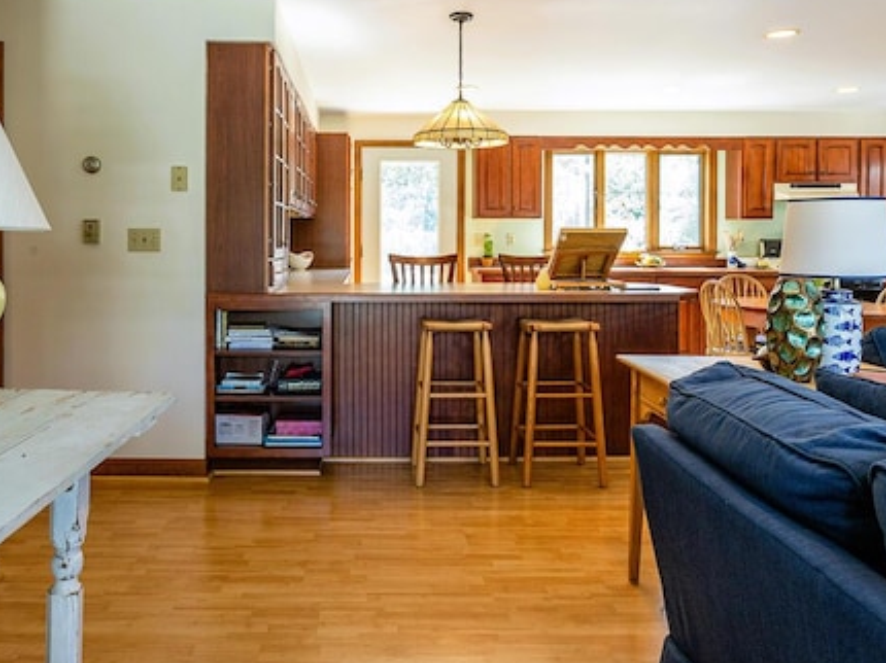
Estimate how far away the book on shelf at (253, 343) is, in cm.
333.8
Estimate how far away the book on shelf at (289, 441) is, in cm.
334.2
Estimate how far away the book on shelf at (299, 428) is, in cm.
338.3
